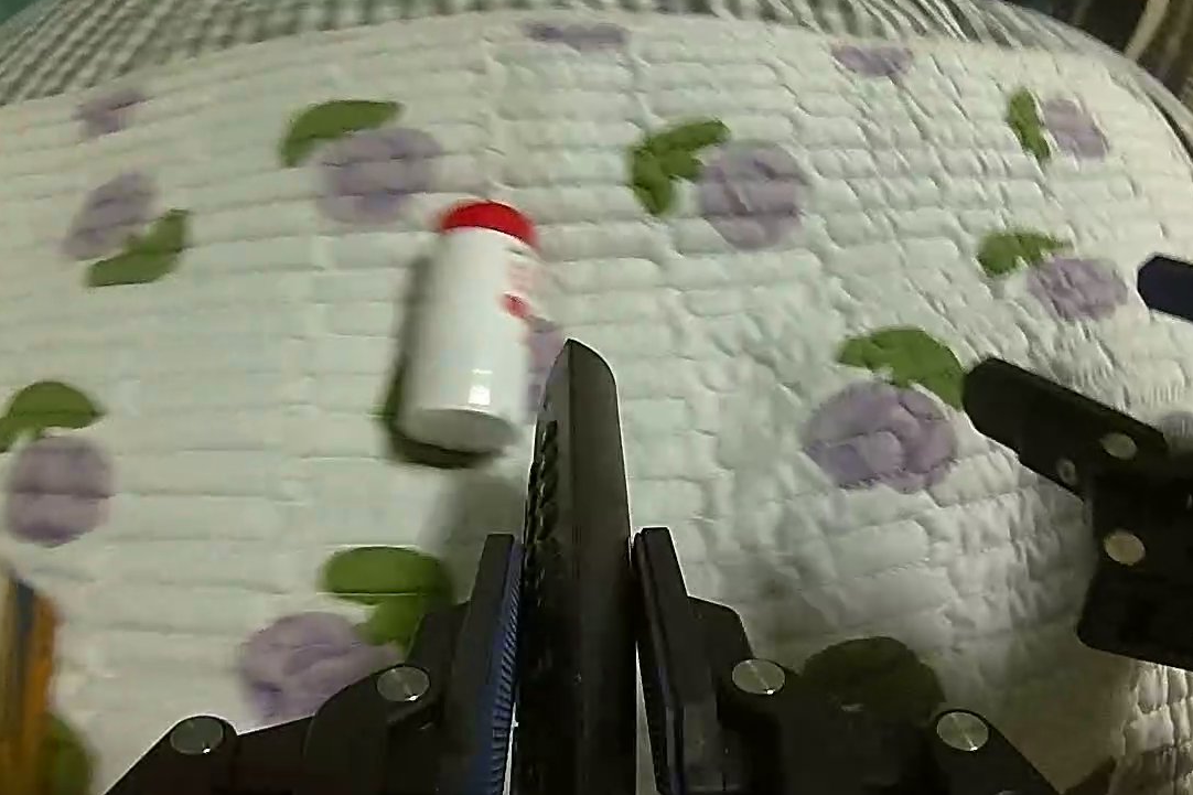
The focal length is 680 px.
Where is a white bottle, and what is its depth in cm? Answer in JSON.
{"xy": [473, 333], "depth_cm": 19.2}
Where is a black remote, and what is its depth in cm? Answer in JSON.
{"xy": [572, 686], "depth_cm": 9.0}
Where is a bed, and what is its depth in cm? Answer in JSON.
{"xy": [820, 157], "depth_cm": 25.2}
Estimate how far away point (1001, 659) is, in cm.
15.2
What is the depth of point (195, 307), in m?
0.213
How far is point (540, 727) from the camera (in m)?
0.090
